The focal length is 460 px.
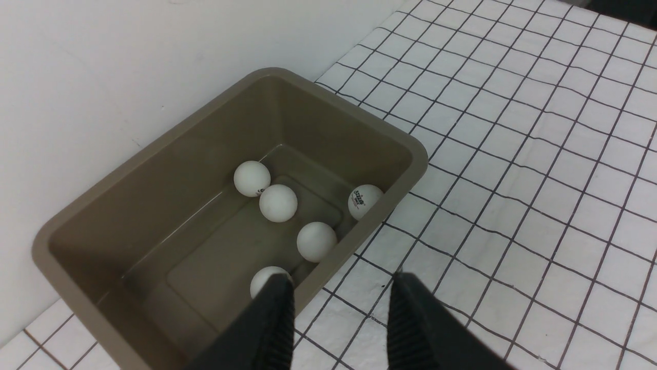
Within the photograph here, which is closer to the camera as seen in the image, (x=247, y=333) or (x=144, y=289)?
(x=247, y=333)

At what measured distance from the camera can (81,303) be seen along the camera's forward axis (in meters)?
0.363

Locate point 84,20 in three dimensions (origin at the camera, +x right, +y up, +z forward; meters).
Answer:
(-0.187, 0.130, 0.355)

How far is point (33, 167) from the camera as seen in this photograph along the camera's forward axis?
15.01 inches

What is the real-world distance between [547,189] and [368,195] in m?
0.199

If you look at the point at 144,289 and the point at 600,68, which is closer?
the point at 144,289

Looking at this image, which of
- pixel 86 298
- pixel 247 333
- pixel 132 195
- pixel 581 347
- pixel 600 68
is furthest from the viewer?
pixel 600 68

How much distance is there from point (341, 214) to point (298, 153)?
0.103 meters

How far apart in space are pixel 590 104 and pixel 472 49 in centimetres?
17.1

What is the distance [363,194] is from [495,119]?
217 mm

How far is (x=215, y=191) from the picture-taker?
525 mm

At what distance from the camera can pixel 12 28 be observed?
31.8 cm

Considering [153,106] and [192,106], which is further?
[192,106]

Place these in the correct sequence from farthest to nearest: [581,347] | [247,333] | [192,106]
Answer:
1. [192,106]
2. [581,347]
3. [247,333]

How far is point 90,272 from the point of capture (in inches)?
16.96

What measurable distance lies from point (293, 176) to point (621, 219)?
1.140ft

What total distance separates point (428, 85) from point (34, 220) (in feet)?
1.542

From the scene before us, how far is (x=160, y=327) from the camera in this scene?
43.8 cm

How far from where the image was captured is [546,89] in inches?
23.33

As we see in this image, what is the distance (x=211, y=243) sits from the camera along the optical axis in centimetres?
49.1

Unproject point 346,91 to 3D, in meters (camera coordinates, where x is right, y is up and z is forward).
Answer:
(0.022, 0.133, 0.619)

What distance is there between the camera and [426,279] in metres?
0.450

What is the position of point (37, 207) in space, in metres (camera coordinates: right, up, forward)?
(-0.254, -0.015, 0.404)
